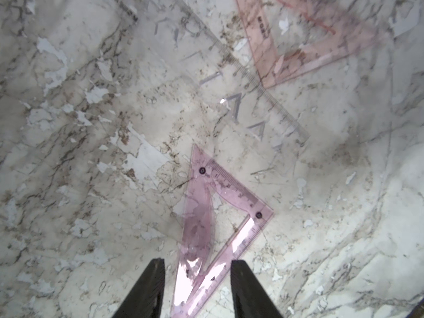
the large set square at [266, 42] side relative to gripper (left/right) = right
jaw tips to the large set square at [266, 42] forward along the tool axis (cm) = 6.9
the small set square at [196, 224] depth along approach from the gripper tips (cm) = 2.7
